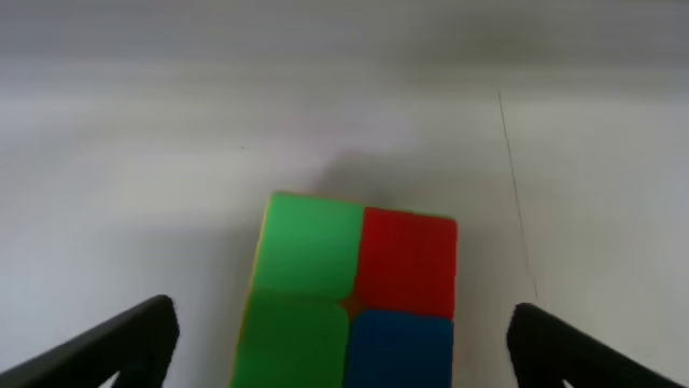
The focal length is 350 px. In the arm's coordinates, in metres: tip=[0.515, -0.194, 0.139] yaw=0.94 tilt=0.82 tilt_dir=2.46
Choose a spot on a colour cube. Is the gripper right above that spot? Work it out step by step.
Colour cube: pixel (350, 291)
Where the gripper would land: (343, 305)
Gap right in the picture: about 0.001 m
Gap up in the picture: about 0.003 m
Picture right, in the arm's axes = (cos(yaw), sin(yaw)) = (cos(0.94), sin(0.94)) = (0.590, 0.808)
Picture up, in the arm's axes = (-sin(yaw), cos(yaw)) = (-0.808, 0.590)
Move = gap right * picture right + gap up * picture up = 0.001 * (0.590, 0.808) + 0.003 * (-0.808, 0.590) = (-0.002, 0.003) m
Target = tip + move = (0.515, -0.194) + (-0.002, 0.003) = (0.513, -0.191) m
Length of the move = sqrt((-0.002)^2 + 0.003^2) = 0.004 m
Lined up (within 0.02 m)? 0.004 < 0.02, so yes
